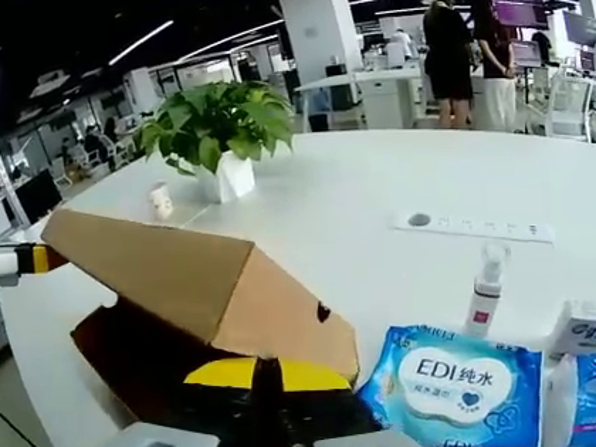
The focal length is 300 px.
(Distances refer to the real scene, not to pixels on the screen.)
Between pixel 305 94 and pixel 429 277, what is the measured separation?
419.6 centimetres

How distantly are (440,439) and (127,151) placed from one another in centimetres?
564.2

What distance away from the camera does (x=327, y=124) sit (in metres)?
4.012

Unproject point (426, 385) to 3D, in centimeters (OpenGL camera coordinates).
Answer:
(11.6, -14.2, -22.0)

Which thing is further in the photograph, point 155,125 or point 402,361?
point 155,125

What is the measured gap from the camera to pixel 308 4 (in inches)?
175.30

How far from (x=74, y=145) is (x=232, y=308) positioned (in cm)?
661.5

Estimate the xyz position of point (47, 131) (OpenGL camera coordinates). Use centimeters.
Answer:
(-505.9, 188.4, -432.1)

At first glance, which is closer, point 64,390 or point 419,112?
point 64,390

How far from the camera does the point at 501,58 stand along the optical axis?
72.84 inches

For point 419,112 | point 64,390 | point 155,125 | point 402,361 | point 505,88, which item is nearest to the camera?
point 402,361

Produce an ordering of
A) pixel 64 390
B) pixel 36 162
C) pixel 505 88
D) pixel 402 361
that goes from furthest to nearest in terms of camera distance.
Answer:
pixel 36 162, pixel 505 88, pixel 64 390, pixel 402 361

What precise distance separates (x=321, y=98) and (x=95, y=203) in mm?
3869

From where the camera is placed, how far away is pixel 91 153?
4.519 m

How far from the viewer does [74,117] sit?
4.726m

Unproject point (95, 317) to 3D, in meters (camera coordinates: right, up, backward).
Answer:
(-0.249, -0.121, -0.301)

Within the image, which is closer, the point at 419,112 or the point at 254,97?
the point at 254,97

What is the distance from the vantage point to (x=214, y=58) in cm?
529.5

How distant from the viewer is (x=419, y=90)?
10.012ft

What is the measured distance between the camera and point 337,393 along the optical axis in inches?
3.19

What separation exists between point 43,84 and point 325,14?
219.66 inches

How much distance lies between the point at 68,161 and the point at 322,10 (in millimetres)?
5502

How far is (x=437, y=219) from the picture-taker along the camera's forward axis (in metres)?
0.489
